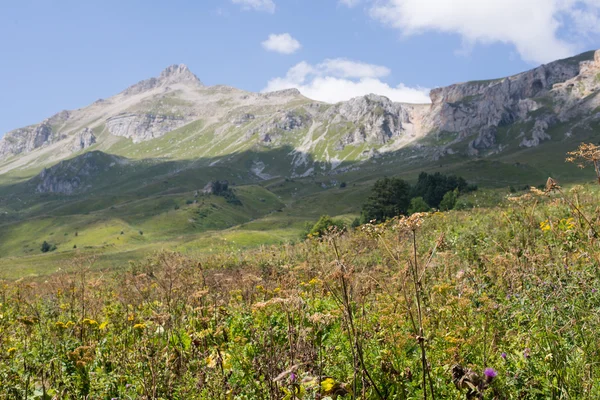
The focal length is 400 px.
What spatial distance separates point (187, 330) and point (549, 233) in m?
10.6

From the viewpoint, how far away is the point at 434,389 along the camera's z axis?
4254 millimetres

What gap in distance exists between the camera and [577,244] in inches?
340

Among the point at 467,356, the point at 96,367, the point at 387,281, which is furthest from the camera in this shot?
the point at 387,281

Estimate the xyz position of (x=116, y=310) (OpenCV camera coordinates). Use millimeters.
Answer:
(-4338, 2612, 9414)

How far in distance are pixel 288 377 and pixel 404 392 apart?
161 centimetres

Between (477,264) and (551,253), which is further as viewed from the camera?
(477,264)

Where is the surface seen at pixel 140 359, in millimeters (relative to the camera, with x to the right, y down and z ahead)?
(-2432, 2432, 6070)

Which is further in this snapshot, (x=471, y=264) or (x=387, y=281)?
(x=471, y=264)

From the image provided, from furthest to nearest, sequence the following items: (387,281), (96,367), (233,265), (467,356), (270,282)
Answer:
1. (233,265)
2. (270,282)
3. (387,281)
4. (96,367)
5. (467,356)

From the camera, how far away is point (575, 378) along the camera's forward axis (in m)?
4.01

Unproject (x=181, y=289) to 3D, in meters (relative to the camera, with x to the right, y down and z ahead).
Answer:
(-2.60, 1.96, 8.73)

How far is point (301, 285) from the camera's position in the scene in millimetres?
8570

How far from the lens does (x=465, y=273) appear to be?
8055mm

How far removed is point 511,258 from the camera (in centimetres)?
680

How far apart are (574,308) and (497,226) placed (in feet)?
38.2

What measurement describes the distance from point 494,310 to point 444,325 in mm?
946

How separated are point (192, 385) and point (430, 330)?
10.6 feet

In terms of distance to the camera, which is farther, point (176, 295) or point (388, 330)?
point (176, 295)

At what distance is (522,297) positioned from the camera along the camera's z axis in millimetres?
6211

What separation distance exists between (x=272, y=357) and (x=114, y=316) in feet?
18.6

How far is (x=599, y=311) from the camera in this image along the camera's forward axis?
15.4ft

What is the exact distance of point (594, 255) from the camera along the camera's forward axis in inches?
165
